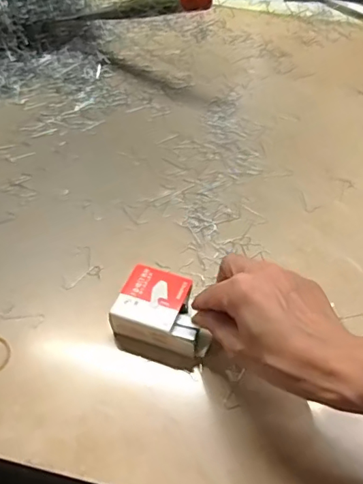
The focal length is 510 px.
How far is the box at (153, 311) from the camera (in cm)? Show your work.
Edges: (109, 309), (210, 342)
Physical size ≈ 8.6 cm
Size in pixels = sqrt((210 - 109)^2 + (342 - 309)^2) = 106 px
Distance = focal length * physical size / size in pixels = 510 * 8.6 / 106 = 41.4 cm
